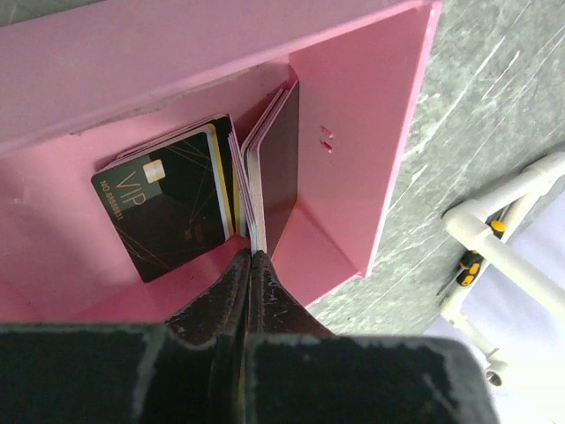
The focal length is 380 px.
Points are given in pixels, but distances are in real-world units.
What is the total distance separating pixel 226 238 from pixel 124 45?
5.56 inches

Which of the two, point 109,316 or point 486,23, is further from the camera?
point 486,23

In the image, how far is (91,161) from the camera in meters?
0.156

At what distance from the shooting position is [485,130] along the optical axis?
0.376 m

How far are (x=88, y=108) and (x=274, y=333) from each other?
6.1 cm

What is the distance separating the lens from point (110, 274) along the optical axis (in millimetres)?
202

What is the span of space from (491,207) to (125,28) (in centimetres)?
46.3

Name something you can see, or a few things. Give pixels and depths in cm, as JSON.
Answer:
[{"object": "yellow-and-black screwdriver", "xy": [472, 263], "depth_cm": 63.3}, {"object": "black VIP card", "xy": [166, 208], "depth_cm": 18.8}, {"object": "pink box", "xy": [356, 115], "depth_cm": 16.2}]

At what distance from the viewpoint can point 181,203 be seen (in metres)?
0.192

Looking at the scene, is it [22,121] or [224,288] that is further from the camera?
[224,288]

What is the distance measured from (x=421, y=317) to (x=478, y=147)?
18.76 inches

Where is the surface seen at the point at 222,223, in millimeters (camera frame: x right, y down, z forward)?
(-34, 7, 218)

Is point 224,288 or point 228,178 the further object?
point 228,178

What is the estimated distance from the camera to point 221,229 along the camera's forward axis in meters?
0.220

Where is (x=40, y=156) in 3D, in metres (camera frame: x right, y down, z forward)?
(-0.094, -0.021, 0.143)

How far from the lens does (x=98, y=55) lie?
97mm

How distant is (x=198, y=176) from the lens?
0.187 m

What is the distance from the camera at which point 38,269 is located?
0.571 feet
